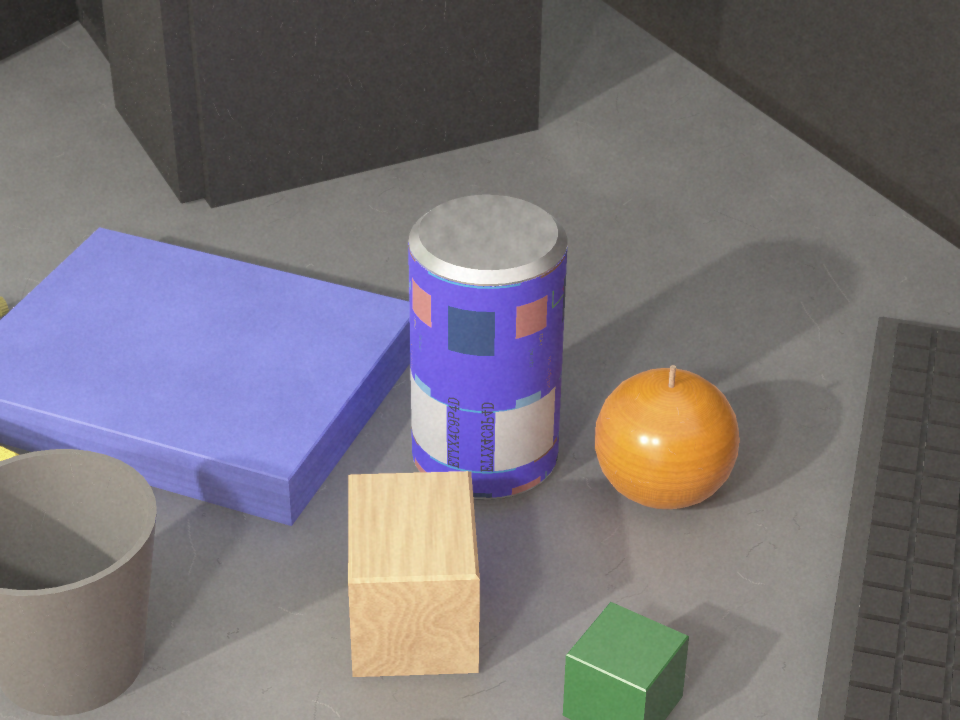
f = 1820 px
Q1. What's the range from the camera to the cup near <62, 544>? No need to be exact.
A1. about 0.73 meters

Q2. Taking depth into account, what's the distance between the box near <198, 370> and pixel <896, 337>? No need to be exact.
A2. about 0.33 meters

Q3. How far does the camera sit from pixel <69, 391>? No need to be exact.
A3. about 0.82 meters

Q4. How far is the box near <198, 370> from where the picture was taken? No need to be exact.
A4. about 0.83 meters

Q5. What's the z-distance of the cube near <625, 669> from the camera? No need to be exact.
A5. about 0.67 meters

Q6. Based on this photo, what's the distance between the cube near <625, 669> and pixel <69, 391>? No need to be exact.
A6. about 0.30 meters

